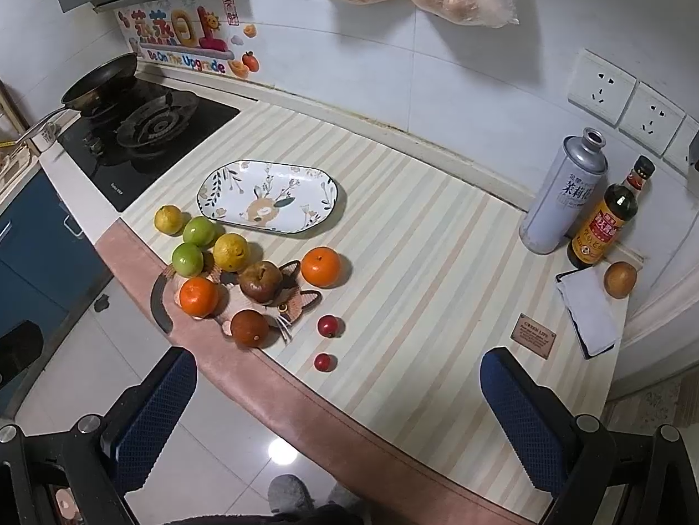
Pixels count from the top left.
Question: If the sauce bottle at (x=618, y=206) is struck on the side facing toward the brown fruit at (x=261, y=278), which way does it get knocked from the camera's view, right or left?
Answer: Right

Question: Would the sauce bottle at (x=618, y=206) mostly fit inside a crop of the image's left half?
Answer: No

